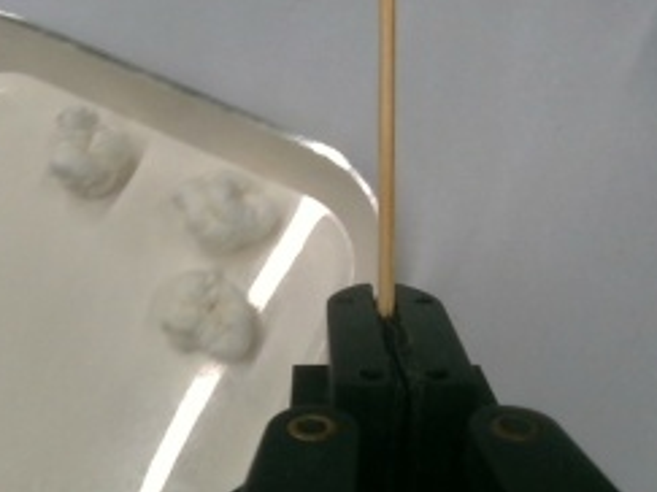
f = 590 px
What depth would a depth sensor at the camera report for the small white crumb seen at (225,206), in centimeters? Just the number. 14.5
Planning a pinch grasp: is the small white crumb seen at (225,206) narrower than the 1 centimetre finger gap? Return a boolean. false
